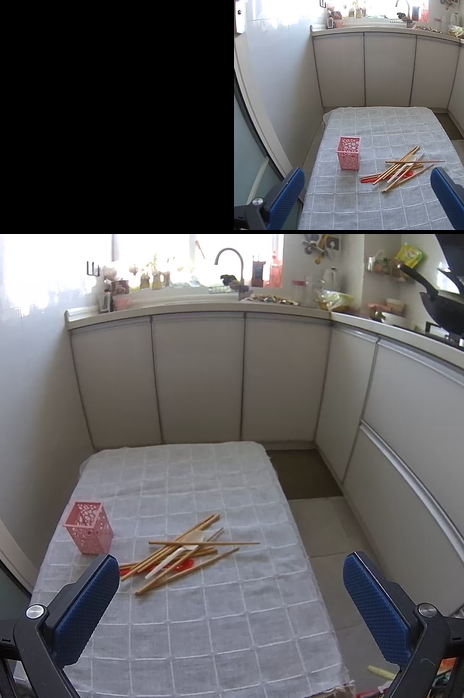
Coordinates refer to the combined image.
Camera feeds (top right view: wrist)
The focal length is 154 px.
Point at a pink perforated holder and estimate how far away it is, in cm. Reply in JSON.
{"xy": [349, 153], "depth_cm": 47.8}
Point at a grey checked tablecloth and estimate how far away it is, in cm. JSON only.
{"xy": [379, 217], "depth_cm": 38.4}
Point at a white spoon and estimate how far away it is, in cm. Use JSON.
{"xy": [404, 165], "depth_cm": 52.1}
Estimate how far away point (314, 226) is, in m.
0.353
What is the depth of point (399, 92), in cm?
121.8
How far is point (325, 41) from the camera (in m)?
0.986
